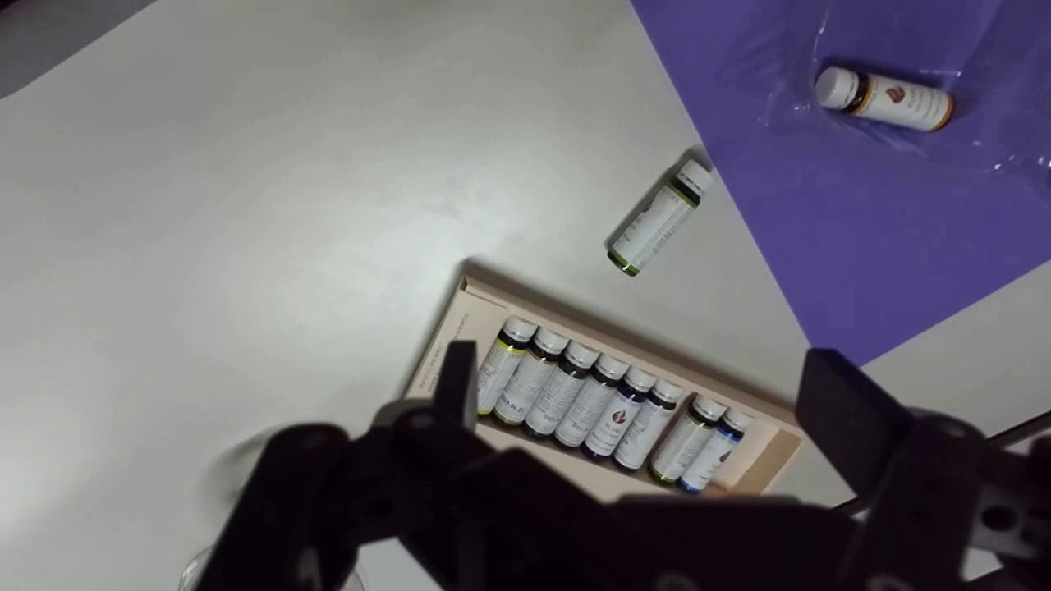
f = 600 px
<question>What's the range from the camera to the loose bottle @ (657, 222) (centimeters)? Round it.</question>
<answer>Approximately 37 cm.</answer>
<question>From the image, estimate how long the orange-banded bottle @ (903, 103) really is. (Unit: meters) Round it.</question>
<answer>I'd say 0.08 m.</answer>
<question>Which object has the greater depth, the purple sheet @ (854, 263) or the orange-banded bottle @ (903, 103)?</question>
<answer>That's the purple sheet.</answer>
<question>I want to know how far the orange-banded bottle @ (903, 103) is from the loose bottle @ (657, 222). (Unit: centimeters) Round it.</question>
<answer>~15 cm</answer>
